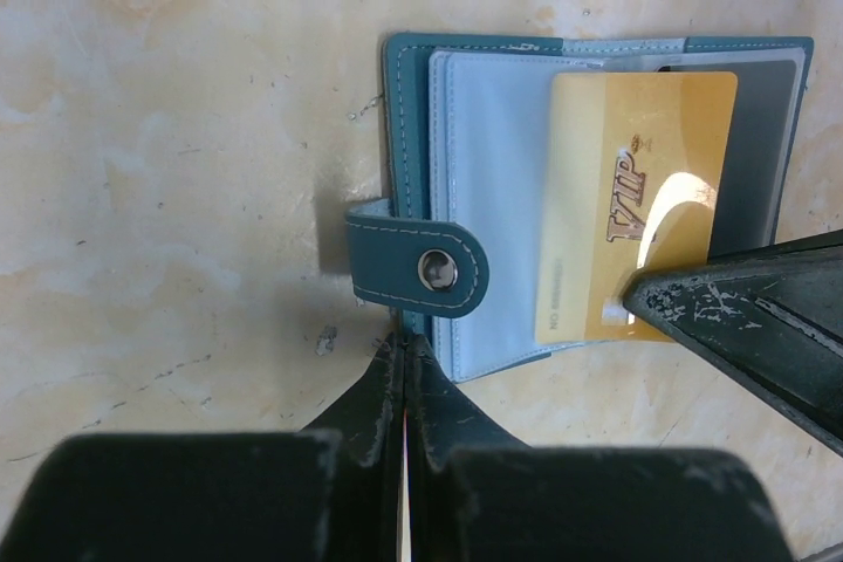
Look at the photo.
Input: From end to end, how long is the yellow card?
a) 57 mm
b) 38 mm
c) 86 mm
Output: c
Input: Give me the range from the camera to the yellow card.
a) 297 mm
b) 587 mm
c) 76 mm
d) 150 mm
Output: d
